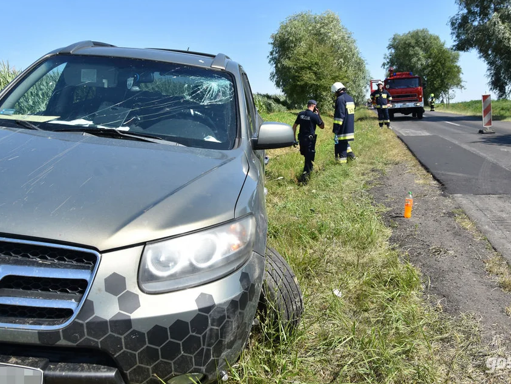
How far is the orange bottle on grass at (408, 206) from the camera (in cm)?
592.2
